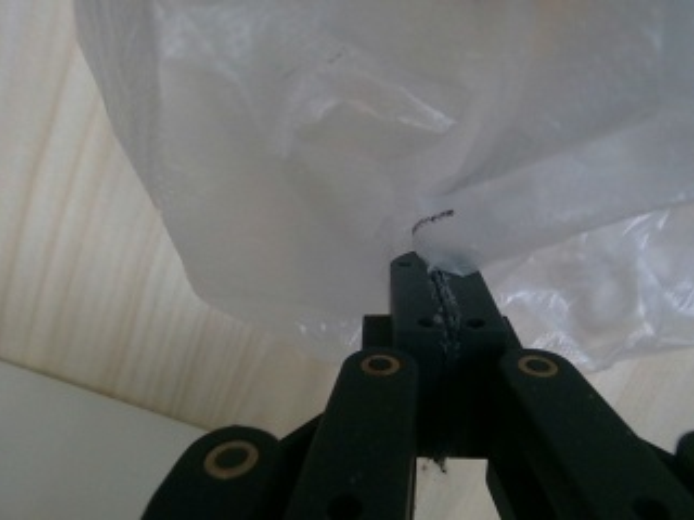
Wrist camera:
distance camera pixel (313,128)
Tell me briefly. 6.5 inches, roughly.
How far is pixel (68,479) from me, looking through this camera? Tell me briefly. That's 5.7 inches.
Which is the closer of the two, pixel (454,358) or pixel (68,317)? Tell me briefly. Pixel (454,358) is in front.
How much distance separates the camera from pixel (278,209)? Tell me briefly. Looks like 6.8 inches.
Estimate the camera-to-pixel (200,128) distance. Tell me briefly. It's 6.8 inches away.
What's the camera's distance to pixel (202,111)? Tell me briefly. Pixel (202,111) sits about 6.8 inches away.
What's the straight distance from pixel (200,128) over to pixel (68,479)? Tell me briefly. Around 4.7 inches, point to point.
